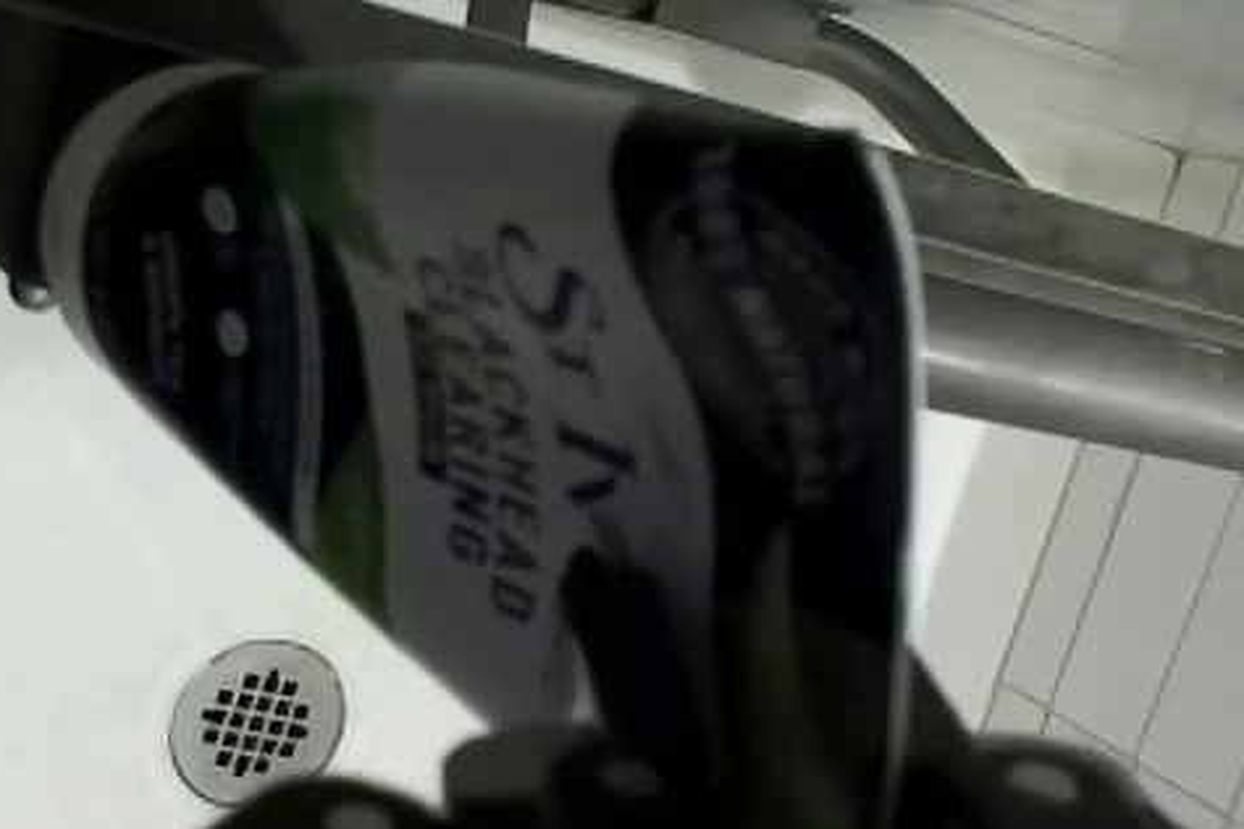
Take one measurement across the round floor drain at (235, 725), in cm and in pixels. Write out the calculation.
Actual size ≈ 11.4 cm
Edges: (172, 750), (336, 687)
Size in the image = √((336 - 172)² + (750 - 687)²) = 176 px
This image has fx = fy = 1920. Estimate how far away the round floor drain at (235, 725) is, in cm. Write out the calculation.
Distance from the camera = focal length × actual size / size in the image = 1920 × 11.4 / 176 = 124.4 cm
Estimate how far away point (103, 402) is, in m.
1.125
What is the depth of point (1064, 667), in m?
1.317
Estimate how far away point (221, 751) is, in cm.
123.3
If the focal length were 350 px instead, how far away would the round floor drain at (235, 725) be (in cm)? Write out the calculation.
Distance from the camera = focal length × actual size / size in the image = 350 × 11.4 / 176 = 22.7 cm
